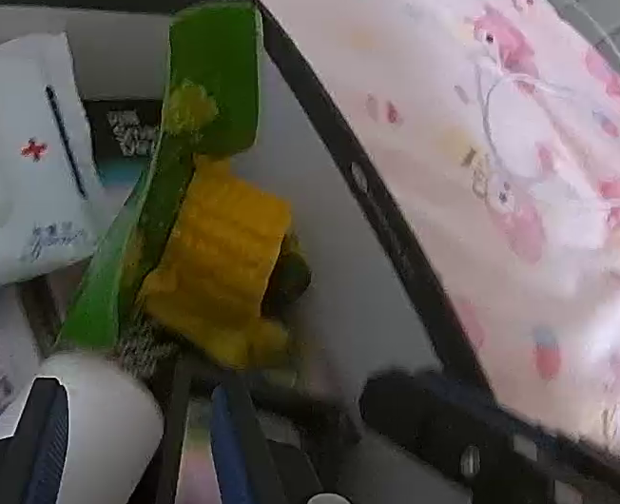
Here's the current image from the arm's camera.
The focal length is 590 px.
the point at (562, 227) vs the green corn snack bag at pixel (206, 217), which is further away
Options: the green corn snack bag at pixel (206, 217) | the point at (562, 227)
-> the point at (562, 227)
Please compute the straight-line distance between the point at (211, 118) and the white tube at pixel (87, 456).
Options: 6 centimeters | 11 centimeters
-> 11 centimeters
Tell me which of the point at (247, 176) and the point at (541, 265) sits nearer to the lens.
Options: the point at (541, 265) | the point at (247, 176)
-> the point at (247, 176)
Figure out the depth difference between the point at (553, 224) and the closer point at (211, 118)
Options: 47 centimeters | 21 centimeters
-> 21 centimeters
